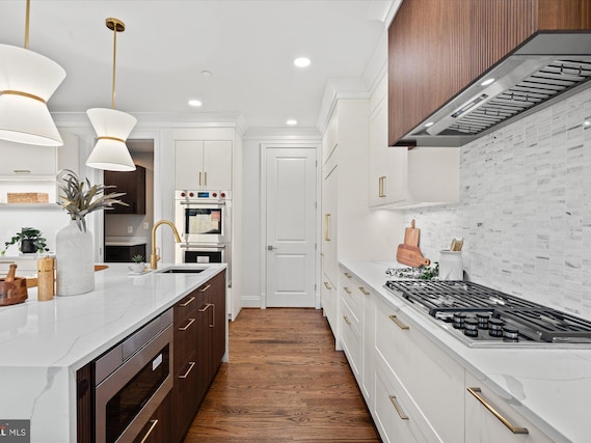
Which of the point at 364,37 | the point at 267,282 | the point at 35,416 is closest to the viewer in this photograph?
the point at 35,416

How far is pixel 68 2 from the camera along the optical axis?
2067 millimetres

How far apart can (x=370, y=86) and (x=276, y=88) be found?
37.9 inches

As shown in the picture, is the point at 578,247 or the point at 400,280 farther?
the point at 400,280

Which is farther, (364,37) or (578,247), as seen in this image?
(364,37)

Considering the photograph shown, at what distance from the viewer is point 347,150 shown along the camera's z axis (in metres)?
3.19

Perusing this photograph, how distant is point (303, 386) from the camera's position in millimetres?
2539

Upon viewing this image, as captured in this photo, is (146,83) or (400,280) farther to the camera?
(146,83)

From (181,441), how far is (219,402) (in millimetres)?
513

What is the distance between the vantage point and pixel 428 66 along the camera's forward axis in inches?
56.9

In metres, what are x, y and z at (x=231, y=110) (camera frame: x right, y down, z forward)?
(-0.80, -1.39, 4.11)

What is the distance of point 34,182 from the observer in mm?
4191

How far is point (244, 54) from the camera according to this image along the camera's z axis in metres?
2.75

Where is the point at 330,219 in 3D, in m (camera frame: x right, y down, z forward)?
(0.39, -0.02, 3.63)

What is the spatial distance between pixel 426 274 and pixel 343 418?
108 cm

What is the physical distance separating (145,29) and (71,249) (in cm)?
174

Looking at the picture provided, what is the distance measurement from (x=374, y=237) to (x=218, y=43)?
2.18 m

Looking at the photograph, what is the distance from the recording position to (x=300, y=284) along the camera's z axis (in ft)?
16.0

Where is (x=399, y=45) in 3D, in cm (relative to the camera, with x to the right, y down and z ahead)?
(57, -98, 184)

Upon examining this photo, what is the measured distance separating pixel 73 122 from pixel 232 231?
2.47 metres

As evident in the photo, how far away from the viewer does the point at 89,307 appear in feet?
4.50

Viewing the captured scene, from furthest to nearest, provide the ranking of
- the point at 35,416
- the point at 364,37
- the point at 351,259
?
the point at 351,259 > the point at 364,37 > the point at 35,416

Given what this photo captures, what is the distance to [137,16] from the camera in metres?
2.21
